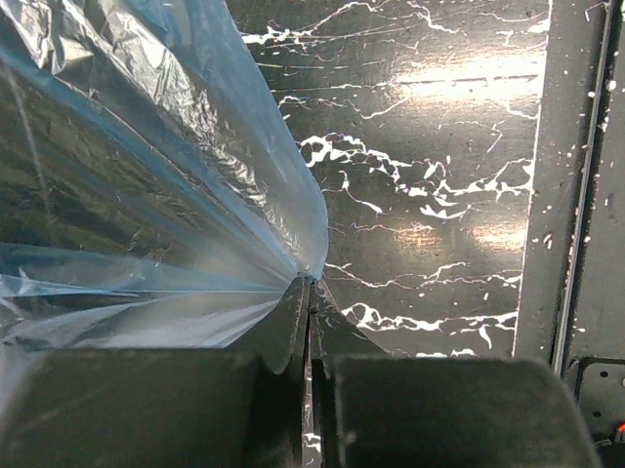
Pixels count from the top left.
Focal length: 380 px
Operator: Could you estimate how far point <427, 43> is from the camera?
Robot: approximately 28.8 cm
Operator: Which sits closer to the camera, point <361, 266> or point <227, 435>, in this frame?
Robot: point <227, 435>
Operator: If I drew a straight line from point <311, 317> to point <366, 130>, how long would it be?
Robot: approximately 24.3 cm
Operator: Relative to the camera, is point <311, 317> farther off than point <386, 97>?
Robot: nope
